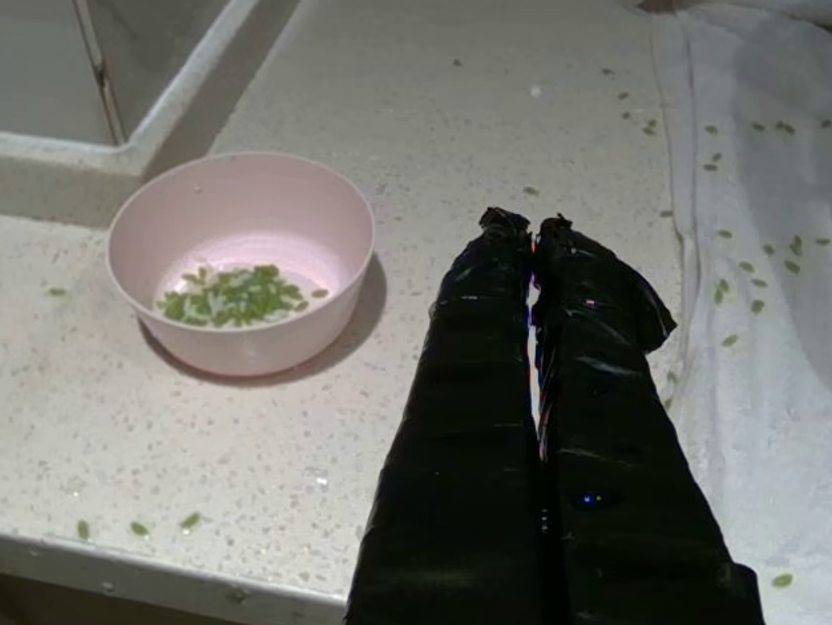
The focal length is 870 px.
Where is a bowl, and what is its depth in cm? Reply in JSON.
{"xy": [246, 209], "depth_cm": 44.1}
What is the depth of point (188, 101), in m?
0.477
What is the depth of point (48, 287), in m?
0.429
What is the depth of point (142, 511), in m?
0.349
